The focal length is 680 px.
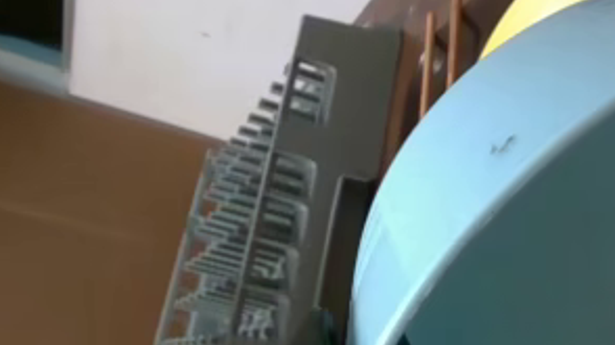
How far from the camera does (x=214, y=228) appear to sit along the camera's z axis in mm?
1024

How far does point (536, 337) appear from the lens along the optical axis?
143 millimetres

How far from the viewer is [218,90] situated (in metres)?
1.107

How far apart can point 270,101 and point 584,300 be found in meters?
0.634

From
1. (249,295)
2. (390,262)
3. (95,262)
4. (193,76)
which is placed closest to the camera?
(390,262)

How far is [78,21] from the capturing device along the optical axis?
39.52 inches

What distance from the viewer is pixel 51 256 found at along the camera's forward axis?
3.721 feet

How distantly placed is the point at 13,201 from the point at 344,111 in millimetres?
735

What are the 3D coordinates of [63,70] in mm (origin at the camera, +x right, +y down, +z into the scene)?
(-418, -178, 1177)

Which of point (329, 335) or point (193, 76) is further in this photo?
point (193, 76)

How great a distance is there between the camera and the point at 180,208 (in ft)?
4.038

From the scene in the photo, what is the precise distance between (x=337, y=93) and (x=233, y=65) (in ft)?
1.419

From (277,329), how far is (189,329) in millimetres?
472

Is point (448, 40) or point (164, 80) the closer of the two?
point (448, 40)

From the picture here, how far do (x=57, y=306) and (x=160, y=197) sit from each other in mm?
241

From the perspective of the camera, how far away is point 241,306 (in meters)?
0.557

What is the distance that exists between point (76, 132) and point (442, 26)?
0.860 metres

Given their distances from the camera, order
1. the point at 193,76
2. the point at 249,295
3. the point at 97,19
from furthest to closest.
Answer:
the point at 193,76 > the point at 97,19 > the point at 249,295

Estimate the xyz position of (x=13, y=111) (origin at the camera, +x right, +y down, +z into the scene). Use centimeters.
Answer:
(-50.1, -10.5, 117.7)

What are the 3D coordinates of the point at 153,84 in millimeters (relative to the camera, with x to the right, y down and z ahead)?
(-256, -149, 1143)

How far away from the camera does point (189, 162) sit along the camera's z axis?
4.137 feet

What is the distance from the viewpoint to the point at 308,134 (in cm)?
60.6
